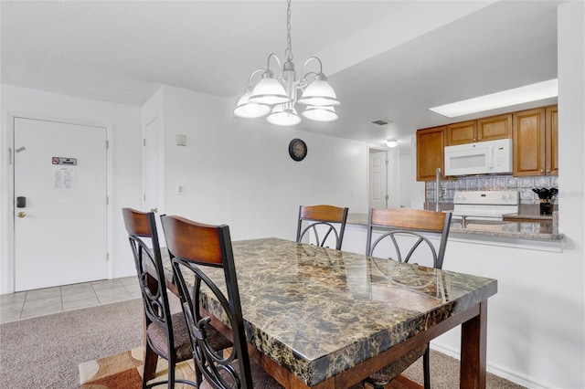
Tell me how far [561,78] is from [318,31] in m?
1.43

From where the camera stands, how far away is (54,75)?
292cm

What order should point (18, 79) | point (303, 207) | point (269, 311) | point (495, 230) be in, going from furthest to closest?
point (18, 79) → point (303, 207) → point (495, 230) → point (269, 311)

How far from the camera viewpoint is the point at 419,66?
2.24 meters

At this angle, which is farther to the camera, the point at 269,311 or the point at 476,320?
the point at 476,320

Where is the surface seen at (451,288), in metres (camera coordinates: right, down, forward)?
(0.50, 0.30, 0.97)

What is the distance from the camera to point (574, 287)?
1.45m

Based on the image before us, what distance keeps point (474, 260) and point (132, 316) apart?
2.68 metres

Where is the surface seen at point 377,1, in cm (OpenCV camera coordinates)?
(51, -115, 181)

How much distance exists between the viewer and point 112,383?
5.56 ft

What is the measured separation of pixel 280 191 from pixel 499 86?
271 cm

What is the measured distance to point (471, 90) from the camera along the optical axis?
2.80 m

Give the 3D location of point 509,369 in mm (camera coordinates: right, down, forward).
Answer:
(1199, 967, 1686)

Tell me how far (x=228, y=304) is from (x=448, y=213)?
3.52 feet

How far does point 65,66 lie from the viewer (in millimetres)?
2719

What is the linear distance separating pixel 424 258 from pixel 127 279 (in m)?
3.41

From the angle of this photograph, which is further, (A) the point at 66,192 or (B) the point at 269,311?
(A) the point at 66,192

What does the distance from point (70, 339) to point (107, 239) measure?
1769 millimetres

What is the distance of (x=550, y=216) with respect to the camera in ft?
10.6

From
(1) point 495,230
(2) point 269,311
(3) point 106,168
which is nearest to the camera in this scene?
(2) point 269,311

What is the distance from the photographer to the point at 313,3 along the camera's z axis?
6.02 ft

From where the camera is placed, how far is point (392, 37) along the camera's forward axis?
1954 millimetres

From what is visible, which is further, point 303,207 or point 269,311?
point 303,207
